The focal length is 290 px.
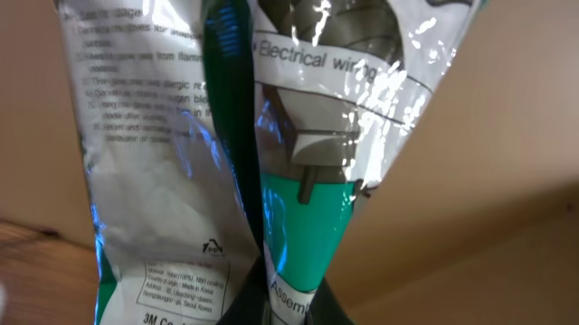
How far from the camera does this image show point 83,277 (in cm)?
34.8

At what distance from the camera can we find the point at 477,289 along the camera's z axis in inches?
24.84

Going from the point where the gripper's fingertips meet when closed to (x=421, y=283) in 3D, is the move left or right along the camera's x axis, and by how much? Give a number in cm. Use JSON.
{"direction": "right", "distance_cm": 31.2}

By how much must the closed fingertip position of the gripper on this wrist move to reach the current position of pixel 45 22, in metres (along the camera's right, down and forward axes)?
(-0.161, -0.128, 0.099)

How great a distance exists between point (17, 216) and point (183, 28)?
350 mm

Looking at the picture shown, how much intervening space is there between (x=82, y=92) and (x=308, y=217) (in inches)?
3.25

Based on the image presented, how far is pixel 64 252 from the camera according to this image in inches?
13.59

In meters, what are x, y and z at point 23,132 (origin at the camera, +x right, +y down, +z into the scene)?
(-0.221, -0.025, 0.244)

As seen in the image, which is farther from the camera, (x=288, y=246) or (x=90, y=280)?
(x=90, y=280)

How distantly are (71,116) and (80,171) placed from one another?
0.214 ft

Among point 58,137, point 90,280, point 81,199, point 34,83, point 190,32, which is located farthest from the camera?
point 90,280

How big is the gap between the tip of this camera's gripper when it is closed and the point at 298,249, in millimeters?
36

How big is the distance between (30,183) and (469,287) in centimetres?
78.5

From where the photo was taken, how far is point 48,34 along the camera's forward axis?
0.654 ft

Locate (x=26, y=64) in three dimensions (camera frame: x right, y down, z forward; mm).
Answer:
(-187, -70, 209)

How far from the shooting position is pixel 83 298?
337 millimetres

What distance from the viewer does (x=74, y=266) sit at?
1.134 feet

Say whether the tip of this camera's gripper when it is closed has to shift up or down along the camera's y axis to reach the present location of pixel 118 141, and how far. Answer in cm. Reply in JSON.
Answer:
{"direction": "up", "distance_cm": 4.2}

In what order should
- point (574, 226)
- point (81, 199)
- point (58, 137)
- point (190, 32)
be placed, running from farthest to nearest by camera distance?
point (574, 226) → point (81, 199) → point (58, 137) → point (190, 32)

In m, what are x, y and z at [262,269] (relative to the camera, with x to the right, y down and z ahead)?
(-0.006, 0.029, 0.080)

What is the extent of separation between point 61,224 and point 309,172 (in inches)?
14.93

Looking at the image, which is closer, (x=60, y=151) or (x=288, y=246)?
(x=288, y=246)

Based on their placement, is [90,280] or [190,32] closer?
[190,32]

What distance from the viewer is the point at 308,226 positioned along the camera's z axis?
62 mm

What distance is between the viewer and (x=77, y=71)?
9.0 cm

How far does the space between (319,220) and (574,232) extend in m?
0.806

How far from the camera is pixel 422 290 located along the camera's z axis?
670 millimetres
